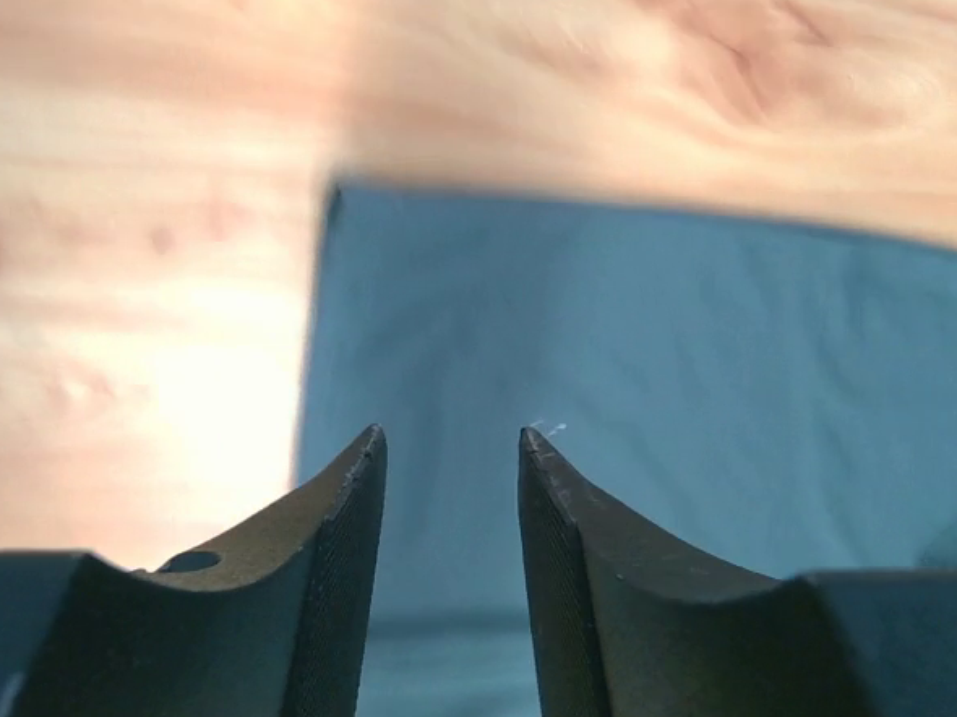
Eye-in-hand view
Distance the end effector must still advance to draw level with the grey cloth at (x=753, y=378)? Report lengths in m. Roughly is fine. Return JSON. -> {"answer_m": 0.12}
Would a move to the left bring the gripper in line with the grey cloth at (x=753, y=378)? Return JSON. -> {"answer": false}
